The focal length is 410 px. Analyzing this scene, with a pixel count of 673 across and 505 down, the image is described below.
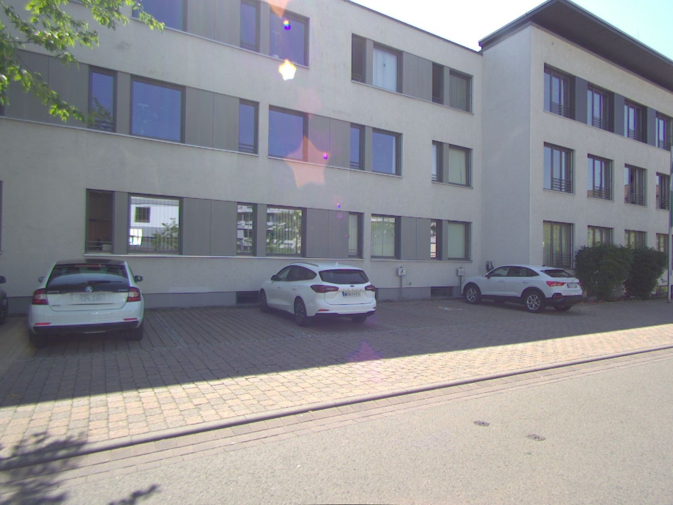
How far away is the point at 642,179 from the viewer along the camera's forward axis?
2177 centimetres

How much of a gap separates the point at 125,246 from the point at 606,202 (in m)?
21.0

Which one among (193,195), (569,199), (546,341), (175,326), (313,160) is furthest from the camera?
(569,199)

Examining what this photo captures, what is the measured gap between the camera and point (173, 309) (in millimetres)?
11352

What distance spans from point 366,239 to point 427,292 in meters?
3.81

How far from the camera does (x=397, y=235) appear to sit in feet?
55.3

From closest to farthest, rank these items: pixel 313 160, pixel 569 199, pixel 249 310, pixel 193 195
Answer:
pixel 249 310 → pixel 193 195 → pixel 313 160 → pixel 569 199

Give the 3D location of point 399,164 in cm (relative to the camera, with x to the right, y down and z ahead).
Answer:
(258, -344, 1687)

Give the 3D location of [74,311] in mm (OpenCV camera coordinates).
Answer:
(-4237, 915, 6888)

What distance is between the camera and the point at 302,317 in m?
9.69

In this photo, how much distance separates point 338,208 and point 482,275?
5950mm

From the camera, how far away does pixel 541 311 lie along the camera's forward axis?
1318cm

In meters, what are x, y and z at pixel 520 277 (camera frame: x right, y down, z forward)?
(6.37, 0.84, 14.05)

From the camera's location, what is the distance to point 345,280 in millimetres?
9450

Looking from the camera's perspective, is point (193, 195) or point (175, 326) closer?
point (175, 326)

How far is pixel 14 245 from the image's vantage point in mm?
10798

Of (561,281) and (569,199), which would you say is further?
(569,199)

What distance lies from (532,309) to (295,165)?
9349mm

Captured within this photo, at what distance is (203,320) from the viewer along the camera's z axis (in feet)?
31.7

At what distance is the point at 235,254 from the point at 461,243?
10906 mm

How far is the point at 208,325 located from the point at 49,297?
2.95 meters

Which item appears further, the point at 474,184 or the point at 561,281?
the point at 474,184

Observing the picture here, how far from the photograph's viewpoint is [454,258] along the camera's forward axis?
724 inches
